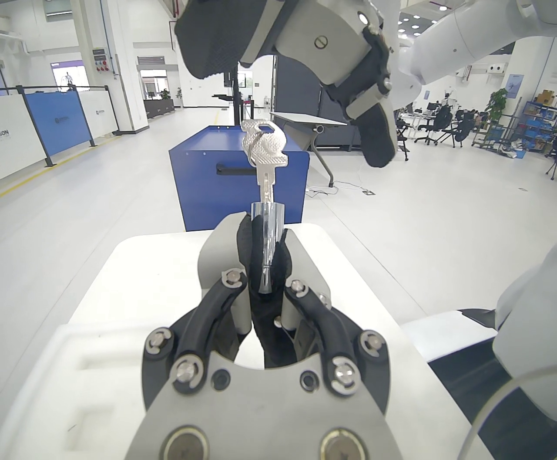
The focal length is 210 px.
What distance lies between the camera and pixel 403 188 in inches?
109.88

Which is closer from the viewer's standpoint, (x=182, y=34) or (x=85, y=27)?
(x=182, y=34)

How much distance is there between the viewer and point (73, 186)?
8.085ft

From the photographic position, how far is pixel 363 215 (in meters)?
2.114

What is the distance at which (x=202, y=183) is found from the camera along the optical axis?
2.075 ft

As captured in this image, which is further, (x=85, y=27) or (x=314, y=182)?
(x=85, y=27)

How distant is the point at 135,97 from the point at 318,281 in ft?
21.805

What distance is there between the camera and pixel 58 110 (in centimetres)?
329.0

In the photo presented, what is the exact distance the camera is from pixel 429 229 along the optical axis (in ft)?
6.353

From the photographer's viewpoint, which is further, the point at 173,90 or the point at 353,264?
the point at 173,90

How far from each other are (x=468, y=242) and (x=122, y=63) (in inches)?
259.39

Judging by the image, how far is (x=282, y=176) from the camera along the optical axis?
637 millimetres

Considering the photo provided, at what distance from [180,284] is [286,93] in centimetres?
416.7

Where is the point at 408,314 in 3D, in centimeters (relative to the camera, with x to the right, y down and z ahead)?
(81.4, 46.3, 115.8)

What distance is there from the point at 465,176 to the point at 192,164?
4.572 meters

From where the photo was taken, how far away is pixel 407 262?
152.7cm

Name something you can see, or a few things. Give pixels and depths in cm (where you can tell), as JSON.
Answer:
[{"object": "key ring", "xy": [252, 143]}, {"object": "white foam tray", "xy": [65, 392], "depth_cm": 24.0}, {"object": "lock barrel", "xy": [270, 217], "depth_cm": 11.2}]

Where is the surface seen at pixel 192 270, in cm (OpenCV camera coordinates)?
(-17.3, 8.6, 48.8)
